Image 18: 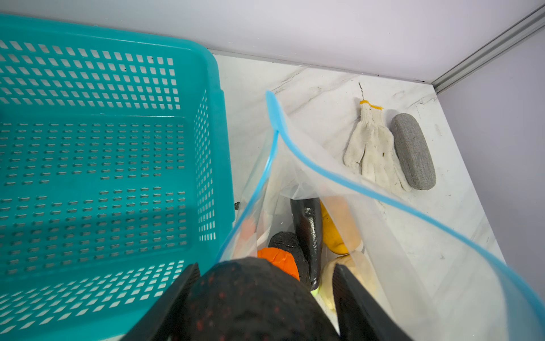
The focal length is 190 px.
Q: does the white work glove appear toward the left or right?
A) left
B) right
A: B
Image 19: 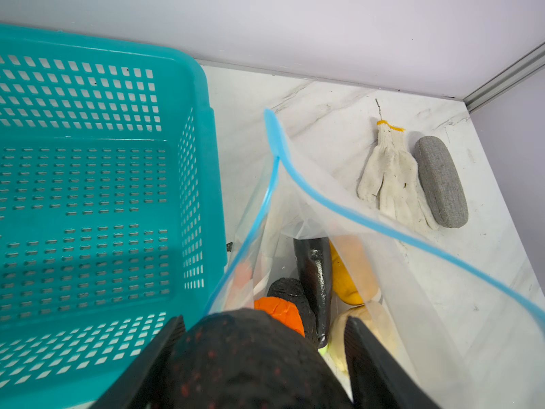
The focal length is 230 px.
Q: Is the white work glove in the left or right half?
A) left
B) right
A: B
